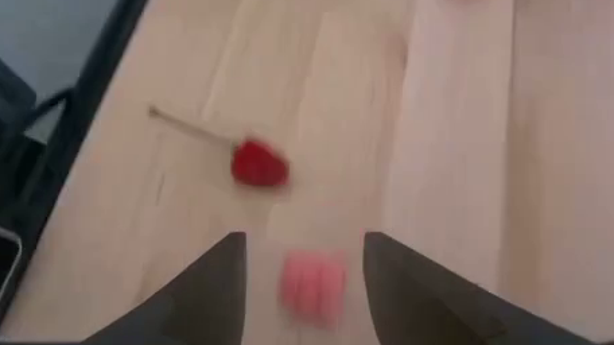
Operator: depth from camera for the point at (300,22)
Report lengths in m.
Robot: 0.229 m or so.
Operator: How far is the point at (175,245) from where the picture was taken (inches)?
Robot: 7.2 in from the camera.
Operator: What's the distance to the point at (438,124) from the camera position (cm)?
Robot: Depth: 19.7 cm.
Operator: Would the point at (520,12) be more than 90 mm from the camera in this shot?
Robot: Yes
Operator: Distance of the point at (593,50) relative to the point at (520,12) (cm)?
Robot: Close to 3.6 cm.
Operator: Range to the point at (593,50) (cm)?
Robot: Maybe 20.5 cm.
